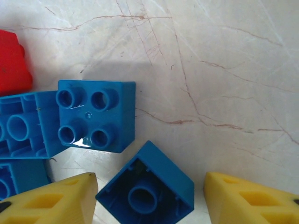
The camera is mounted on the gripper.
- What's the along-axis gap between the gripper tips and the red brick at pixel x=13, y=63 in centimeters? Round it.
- About 3 cm
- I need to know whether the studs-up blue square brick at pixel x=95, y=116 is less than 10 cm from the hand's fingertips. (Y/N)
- Y
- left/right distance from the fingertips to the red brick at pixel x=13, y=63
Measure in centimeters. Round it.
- Left: 7 cm
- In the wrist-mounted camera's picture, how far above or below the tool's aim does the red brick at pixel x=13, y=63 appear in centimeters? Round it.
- Up: 5 cm
